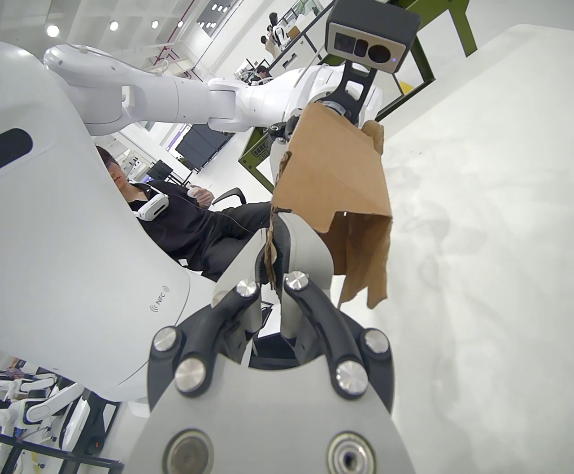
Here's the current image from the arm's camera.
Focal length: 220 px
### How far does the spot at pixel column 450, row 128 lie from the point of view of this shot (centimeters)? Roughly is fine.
I'd say 38 centimeters.

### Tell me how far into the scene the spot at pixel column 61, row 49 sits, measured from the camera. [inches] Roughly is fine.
That's 11 inches.

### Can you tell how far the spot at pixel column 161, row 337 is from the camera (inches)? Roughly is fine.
That's 3 inches.

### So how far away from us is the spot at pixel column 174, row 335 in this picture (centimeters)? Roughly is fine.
Roughly 7 centimeters.

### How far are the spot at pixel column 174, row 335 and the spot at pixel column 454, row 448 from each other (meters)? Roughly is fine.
I get 0.29 meters.

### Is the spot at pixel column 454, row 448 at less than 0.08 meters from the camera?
no

